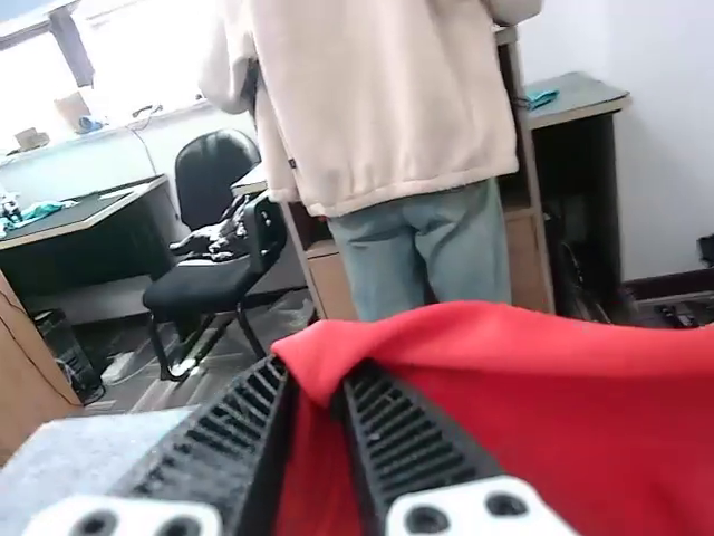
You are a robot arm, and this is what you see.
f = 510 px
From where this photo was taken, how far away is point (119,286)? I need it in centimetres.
Around 225 cm.
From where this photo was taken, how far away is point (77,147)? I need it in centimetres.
Around 210 cm.
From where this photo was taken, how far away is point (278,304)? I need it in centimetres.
Around 219 cm.
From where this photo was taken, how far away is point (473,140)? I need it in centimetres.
Around 78 cm.
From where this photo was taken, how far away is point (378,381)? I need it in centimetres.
Around 11 cm.
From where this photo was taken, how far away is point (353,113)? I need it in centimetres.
Around 80 cm.
